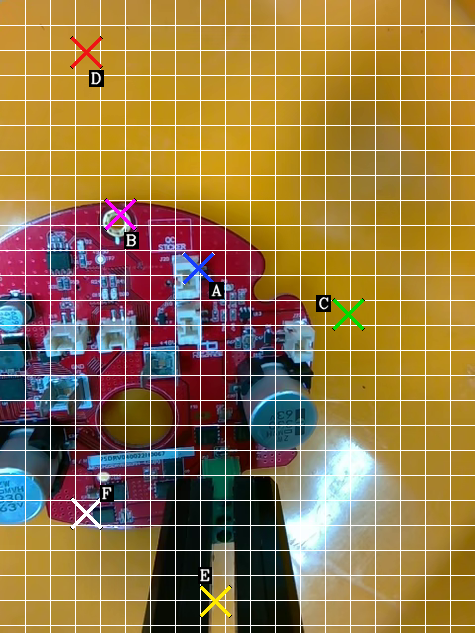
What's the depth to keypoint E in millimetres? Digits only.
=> 122
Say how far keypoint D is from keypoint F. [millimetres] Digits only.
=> 118
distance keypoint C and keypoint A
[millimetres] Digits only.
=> 48
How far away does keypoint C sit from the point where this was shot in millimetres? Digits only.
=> 111
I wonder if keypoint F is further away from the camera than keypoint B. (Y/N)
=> Y
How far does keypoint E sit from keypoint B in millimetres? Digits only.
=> 121
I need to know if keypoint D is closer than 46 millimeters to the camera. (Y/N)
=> N
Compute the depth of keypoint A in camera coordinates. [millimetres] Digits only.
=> 87
